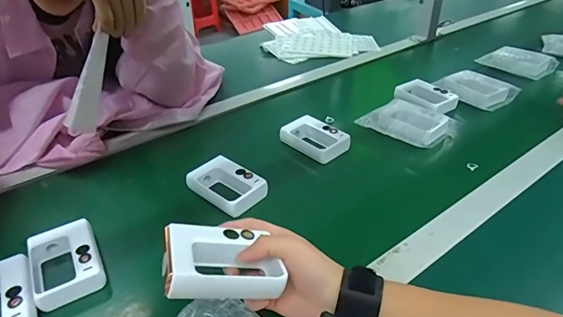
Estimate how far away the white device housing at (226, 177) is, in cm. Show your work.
Endpoints: (200, 166), (257, 203)
True size ≈ 9.2 cm
Apparent size = sqrt((257 - 200)^2 + (203 - 166)^2) = 68 px
Focal length ≈ 390 px
Distance = focal length * true size / apparent size = 390 * 9.2 / 68 = 52.8 cm
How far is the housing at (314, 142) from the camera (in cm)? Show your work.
Endpoints: (285, 124), (343, 153)
True size ≈ 10.1 cm
Apparent size = sqrt((343 - 285)^2 + (153 - 124)^2) = 65 px
Distance = focal length * true size / apparent size = 390 * 10.1 / 65 = 60.6 cm
